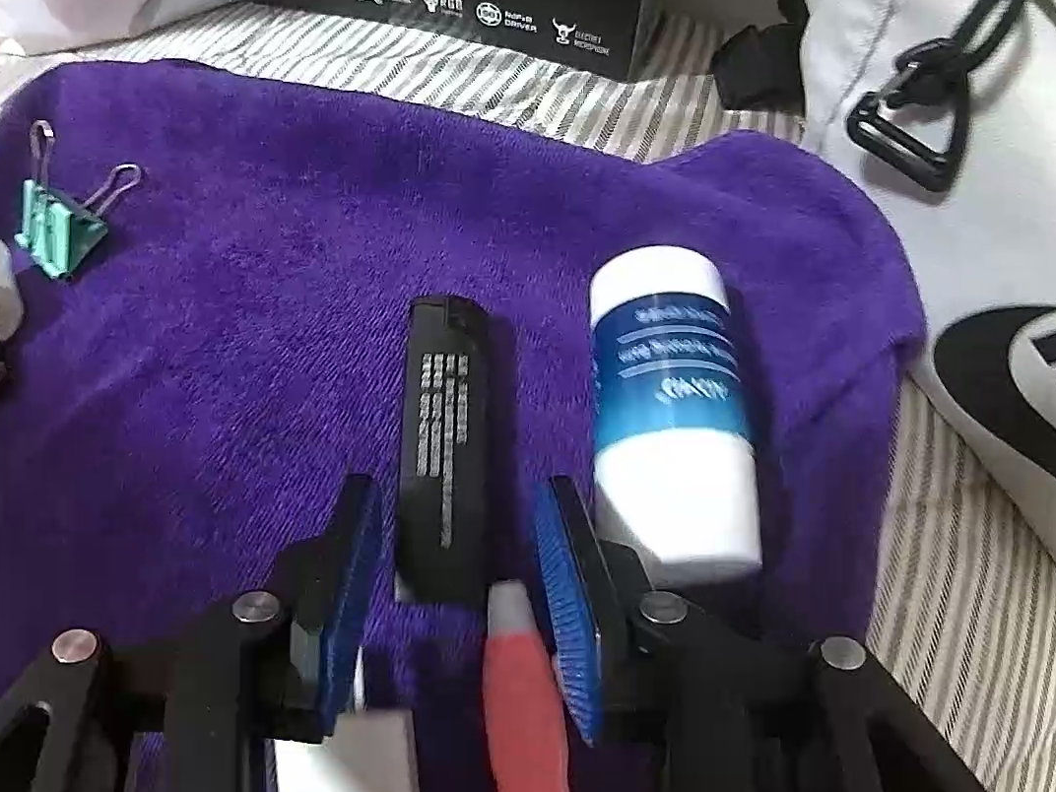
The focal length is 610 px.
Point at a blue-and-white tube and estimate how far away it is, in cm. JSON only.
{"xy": [675, 418], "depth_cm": 11.7}
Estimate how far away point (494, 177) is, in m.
0.170
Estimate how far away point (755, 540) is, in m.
0.107
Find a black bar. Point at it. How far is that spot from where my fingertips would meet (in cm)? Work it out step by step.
Where the fingertips would meet: at (465, 505), depth ~ 12.9 cm
Black bar: at (445, 418), depth ~ 14.3 cm
Ahead = object depth - fingertip depth = 14.3 - 12.9 = 1.4 cm
Right of the fingertips ~ -0.5 cm
Down from the fingertips ~ -1.8 cm
Distance = sqrt(ahead**2 + right**2 + down**2) = sqrt(1.4**2 + (-0.5)**2 + (-1.8)**2) = 2.3 cm
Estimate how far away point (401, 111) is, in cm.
17.4
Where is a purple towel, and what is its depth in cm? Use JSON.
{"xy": [271, 299], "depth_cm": 17.7}
